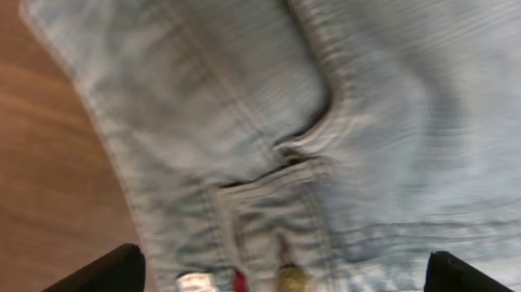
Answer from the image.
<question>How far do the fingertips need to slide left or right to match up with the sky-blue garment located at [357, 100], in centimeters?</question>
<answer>3.3 cm to the right</answer>
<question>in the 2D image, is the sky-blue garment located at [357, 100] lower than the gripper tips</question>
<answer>no</answer>
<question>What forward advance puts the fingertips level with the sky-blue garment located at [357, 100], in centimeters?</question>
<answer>8.4 cm</answer>
